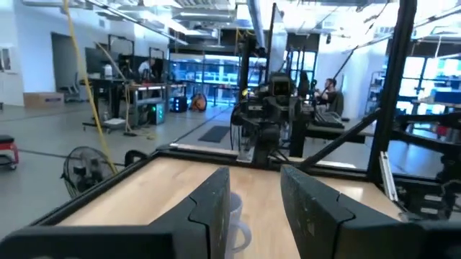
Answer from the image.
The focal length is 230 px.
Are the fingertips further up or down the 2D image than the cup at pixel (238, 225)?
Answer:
up
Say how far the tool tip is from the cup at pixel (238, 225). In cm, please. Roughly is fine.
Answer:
26 cm
